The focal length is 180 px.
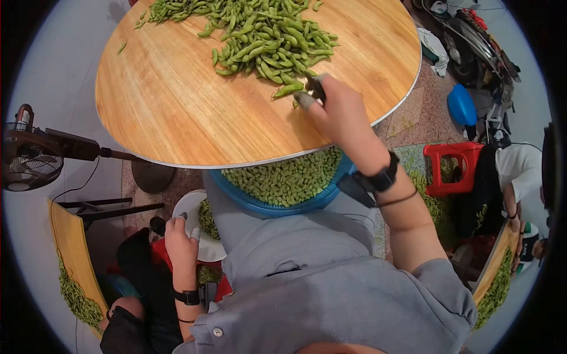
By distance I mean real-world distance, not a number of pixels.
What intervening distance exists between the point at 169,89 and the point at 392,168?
42.7 cm

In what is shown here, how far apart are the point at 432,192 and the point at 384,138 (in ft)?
1.811

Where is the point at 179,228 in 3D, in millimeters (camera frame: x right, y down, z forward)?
(-220, 128, 335)

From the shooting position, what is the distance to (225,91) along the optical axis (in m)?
0.297

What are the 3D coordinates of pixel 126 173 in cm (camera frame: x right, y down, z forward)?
(-122.2, 3.1, 104.3)

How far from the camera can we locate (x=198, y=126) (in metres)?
0.293

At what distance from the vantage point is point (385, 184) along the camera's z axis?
22.8 centimetres

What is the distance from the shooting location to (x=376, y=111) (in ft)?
0.986

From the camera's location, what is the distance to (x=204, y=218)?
0.903 metres

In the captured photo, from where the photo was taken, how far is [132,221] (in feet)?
3.403

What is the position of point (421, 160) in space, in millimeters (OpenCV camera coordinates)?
(1057, -65, 1060)

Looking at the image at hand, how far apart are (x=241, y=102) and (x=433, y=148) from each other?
1.413m

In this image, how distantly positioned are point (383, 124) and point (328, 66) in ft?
3.265

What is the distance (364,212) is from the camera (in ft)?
1.503

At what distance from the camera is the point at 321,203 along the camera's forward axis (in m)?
0.461

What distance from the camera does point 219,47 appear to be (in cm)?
30.5

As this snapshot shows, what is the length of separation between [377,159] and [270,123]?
0.586 feet

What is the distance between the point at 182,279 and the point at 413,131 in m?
1.543
